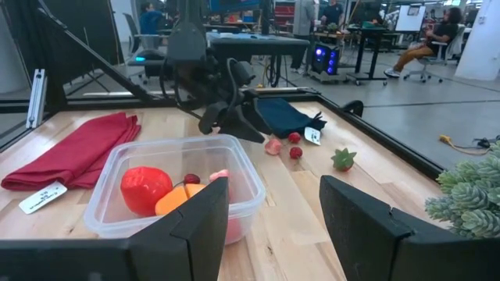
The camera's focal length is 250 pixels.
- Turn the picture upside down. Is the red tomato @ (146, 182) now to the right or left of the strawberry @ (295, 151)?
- Right
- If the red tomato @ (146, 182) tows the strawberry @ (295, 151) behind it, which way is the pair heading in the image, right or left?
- Left
